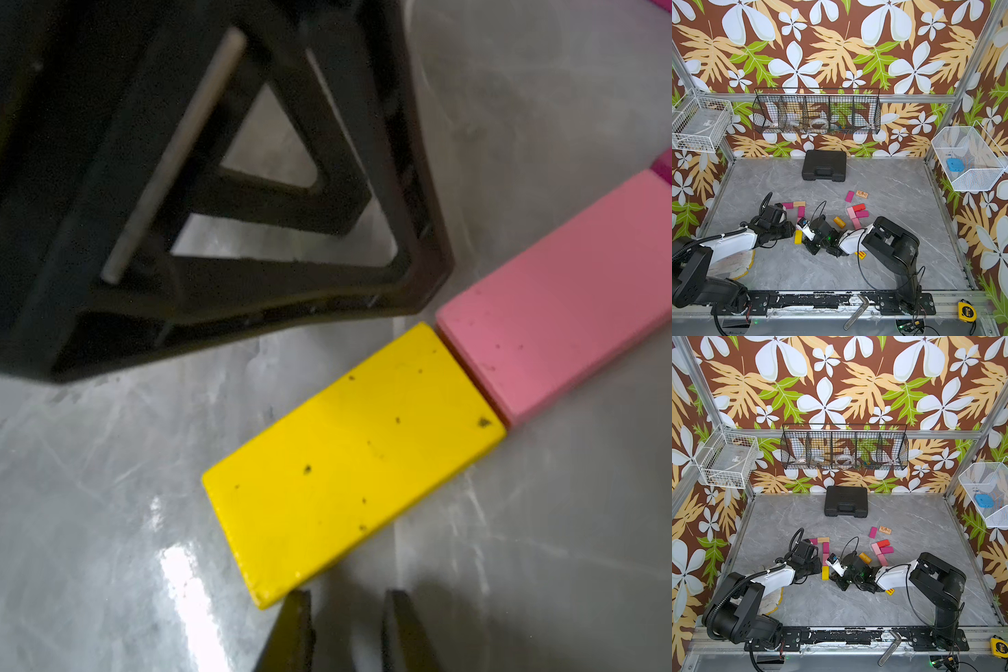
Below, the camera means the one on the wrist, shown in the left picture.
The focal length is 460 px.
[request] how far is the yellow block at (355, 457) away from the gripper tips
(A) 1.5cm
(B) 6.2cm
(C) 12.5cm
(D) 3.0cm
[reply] D
